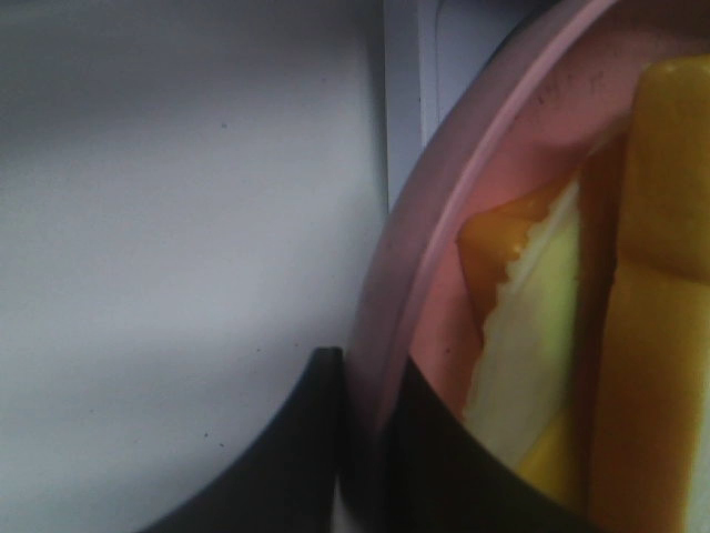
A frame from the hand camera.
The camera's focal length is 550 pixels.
The estimated depth of pixel (396, 453) from the camera is 3.3 inches.
The real-world distance between the sandwich near (533, 334) and the pink plate near (444, 222) is approximately 2.1 inches.
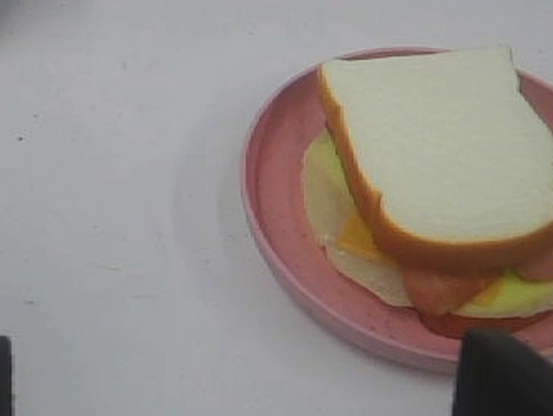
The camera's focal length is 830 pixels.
The estimated depth of pixel (384, 290) from the camera is 16.0 inches.
The real-world distance between the sandwich near (445, 150) and the plate near (276, 235) is approximately 3.7 inches.
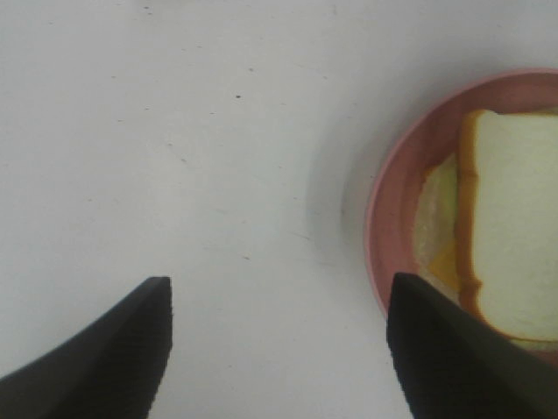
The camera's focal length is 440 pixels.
The estimated depth of pixel (334, 19) from the camera is 11.4 inches.
The real-world distance between the sandwich near (516, 227) and the pink plate near (380, 237) is approximately 3.1 inches.
